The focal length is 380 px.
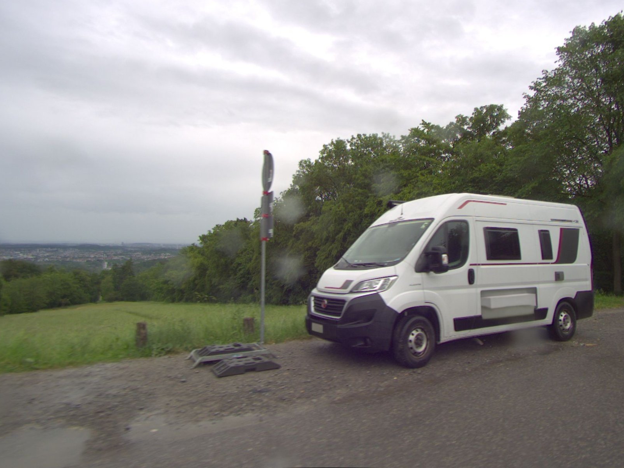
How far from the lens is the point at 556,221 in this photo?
6736mm

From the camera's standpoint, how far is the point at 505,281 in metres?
5.92

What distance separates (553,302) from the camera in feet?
21.1

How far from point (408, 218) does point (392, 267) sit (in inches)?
42.0

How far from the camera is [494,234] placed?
6334mm

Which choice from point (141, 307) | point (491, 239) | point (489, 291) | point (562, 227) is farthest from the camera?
point (141, 307)

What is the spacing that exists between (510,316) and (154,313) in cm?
4939

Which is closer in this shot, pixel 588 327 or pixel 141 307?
pixel 588 327

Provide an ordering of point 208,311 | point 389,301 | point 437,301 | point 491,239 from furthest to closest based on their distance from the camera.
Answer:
point 208,311 > point 491,239 > point 437,301 > point 389,301

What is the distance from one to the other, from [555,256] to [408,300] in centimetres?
353

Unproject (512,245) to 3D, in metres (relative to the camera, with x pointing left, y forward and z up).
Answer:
(-3.32, 6.18, -0.18)

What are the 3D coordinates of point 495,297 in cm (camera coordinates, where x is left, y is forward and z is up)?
(-282, 576, -94)

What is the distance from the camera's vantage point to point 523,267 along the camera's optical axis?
6.13m

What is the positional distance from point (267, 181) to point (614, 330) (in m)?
6.85

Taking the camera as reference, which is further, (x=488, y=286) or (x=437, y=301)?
(x=488, y=286)

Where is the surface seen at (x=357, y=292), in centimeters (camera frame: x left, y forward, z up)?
(-60, 508, -75)

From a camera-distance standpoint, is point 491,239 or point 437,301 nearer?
point 437,301

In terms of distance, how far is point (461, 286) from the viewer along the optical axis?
17.9 ft

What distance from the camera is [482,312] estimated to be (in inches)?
228

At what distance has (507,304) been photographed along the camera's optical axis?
5.91 metres

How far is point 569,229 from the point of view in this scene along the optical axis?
686 cm

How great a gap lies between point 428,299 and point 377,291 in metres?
0.84

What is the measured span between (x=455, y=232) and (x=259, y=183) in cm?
316
